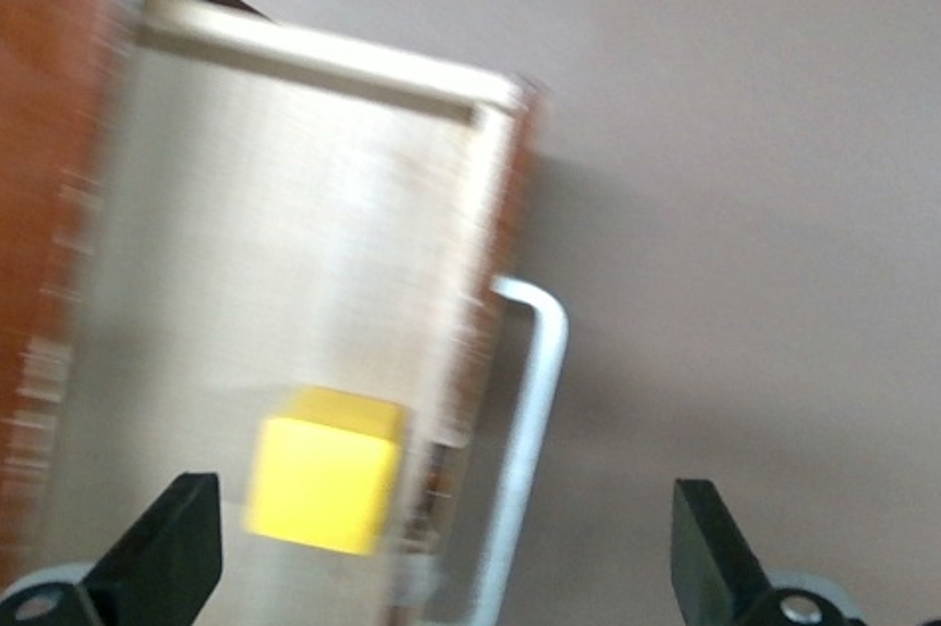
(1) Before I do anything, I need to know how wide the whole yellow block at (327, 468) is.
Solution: 5.6 centimeters.
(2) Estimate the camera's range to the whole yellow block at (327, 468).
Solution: 30.5 centimeters.
